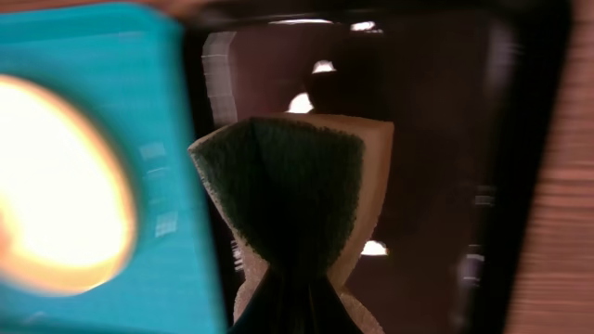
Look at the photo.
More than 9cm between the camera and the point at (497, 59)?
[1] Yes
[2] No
[1]
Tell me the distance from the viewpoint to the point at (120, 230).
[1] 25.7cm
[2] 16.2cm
[1]
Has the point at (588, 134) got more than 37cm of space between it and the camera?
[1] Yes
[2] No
[2]
